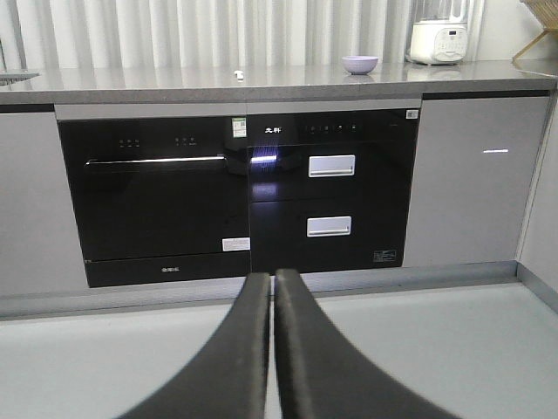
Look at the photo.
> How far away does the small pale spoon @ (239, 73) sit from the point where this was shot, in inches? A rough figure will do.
62 in
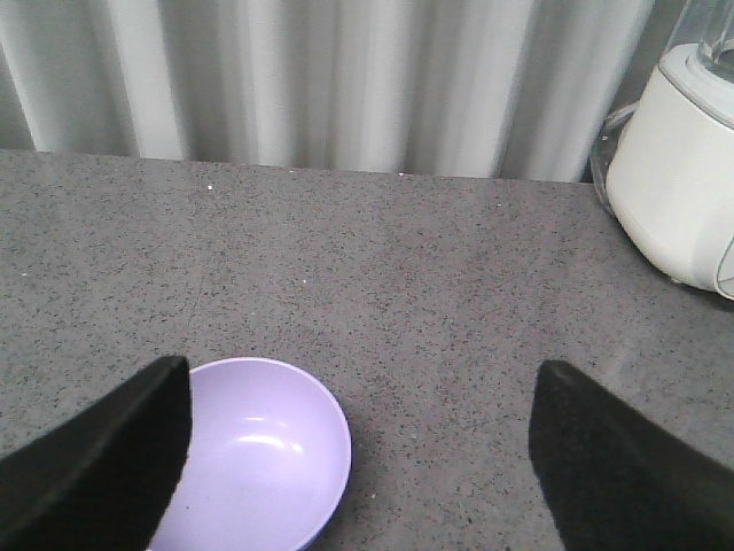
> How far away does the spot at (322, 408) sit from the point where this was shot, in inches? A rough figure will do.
14 in
